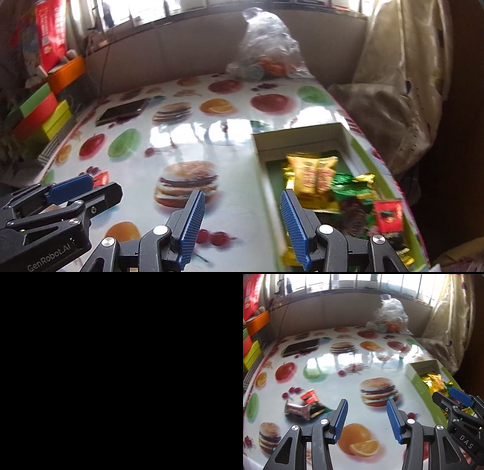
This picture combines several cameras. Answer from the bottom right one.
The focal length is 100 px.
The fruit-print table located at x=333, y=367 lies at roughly 290 millimetres from the camera.
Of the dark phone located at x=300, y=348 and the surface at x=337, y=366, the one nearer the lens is the surface at x=337, y=366.
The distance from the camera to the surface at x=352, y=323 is 542 millimetres.
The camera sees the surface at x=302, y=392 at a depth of 222 millimetres.
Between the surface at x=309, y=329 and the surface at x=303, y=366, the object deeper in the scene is the surface at x=309, y=329.
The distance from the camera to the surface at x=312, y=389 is 224 millimetres.
